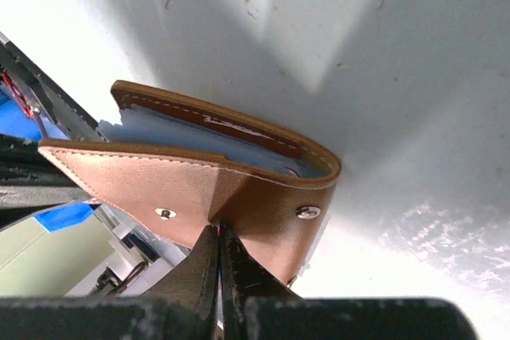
distance, fingertips to the card holder at (x=200, y=169) (centimetres) = 6
